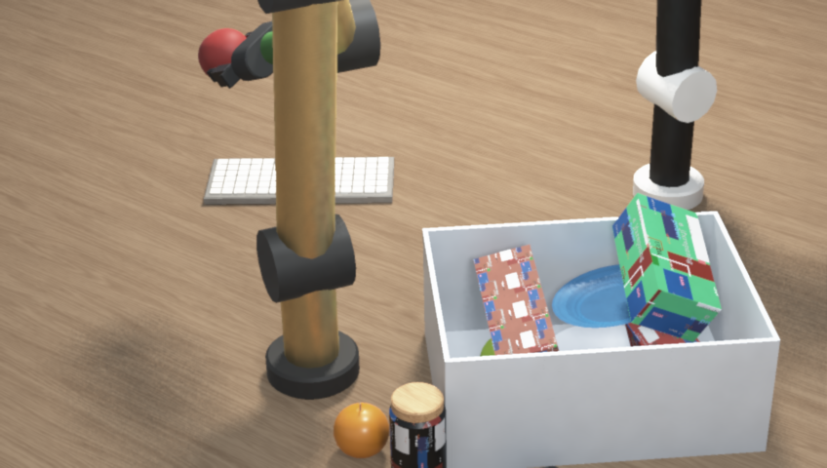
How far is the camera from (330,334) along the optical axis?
200.2 cm

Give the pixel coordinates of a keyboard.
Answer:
[260, 184]

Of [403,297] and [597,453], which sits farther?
[403,297]

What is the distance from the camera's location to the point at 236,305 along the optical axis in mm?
2205

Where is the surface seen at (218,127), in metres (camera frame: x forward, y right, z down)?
(2.676, -0.340, -0.187)

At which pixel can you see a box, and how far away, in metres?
[665, 268], 1.882 metres

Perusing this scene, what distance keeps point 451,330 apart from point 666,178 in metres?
0.483

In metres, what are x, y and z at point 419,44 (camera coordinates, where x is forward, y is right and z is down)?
(2.953, 0.012, -0.366)

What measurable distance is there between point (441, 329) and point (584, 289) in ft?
0.920

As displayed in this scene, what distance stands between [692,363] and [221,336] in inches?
26.68

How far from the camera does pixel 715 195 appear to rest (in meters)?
2.444

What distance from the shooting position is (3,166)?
257.1 centimetres

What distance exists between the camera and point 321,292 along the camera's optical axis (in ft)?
6.429

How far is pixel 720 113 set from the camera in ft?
8.804

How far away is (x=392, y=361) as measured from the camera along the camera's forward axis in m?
2.084

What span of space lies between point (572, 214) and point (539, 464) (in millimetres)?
608

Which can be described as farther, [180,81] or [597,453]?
[180,81]

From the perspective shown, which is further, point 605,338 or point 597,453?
point 605,338

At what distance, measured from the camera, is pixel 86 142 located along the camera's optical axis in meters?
2.636
